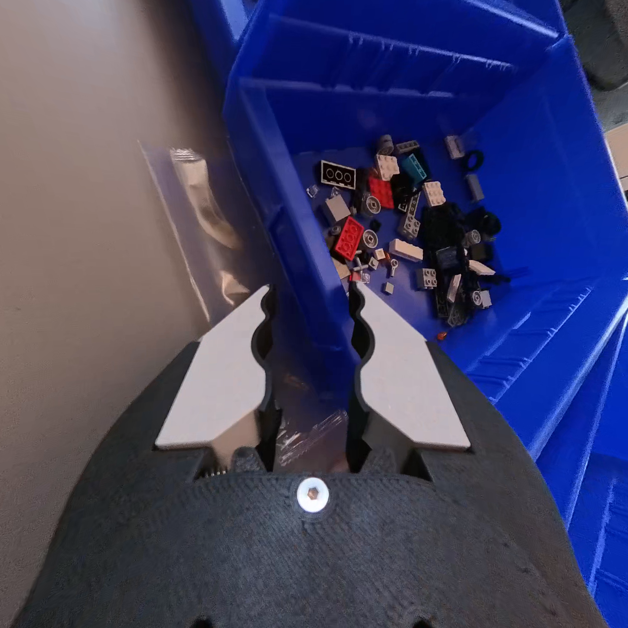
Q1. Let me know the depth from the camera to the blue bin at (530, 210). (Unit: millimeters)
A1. 272

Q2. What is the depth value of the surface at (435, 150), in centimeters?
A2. 27.5

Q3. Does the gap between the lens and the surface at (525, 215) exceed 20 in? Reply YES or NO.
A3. NO.

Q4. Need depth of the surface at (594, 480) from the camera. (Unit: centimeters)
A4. 28.7

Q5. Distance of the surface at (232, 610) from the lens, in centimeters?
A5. 3.8

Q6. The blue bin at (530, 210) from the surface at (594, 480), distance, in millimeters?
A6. 301

